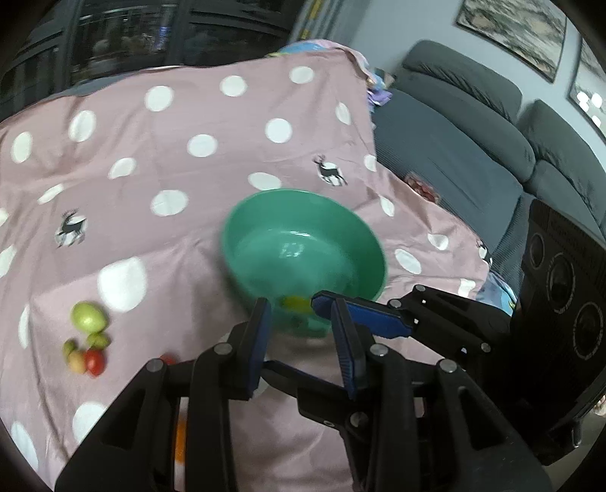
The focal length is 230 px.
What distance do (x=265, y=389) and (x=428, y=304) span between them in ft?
0.525

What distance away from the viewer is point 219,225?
31.0 cm

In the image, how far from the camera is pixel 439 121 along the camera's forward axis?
658 millimetres

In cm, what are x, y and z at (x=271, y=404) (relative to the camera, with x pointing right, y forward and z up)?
(-3.0, 17.9, -14.6)

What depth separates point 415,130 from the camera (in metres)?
0.663

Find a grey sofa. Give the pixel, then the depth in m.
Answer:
[474,151], 0.607 m

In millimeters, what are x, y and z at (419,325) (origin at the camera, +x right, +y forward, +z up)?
(65, 114, -44)

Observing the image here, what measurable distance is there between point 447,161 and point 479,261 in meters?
0.335

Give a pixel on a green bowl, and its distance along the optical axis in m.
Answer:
(303, 242), 0.368 m

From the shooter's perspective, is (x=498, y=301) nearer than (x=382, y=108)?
Yes

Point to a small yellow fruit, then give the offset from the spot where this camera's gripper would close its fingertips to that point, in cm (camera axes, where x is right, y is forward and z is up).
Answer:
(295, 303), offset (-0.9, 13.0, -2.9)

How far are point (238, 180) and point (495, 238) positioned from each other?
0.766 metres

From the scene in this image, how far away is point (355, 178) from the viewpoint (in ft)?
1.999

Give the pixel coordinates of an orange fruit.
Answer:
[181,439]

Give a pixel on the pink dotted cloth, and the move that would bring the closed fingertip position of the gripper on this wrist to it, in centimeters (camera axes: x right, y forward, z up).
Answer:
(189,114), offset (-27.4, 31.3, 35.6)

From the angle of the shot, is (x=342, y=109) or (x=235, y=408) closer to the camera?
(x=235, y=408)

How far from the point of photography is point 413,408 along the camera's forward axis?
1.95 inches

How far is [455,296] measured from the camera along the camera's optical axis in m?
0.132

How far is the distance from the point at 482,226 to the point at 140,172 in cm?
91.4

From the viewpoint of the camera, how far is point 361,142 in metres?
0.632

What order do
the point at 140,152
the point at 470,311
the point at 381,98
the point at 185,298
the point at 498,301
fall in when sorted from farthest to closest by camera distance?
the point at 381,98
the point at 498,301
the point at 140,152
the point at 185,298
the point at 470,311

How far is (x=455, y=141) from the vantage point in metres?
0.628
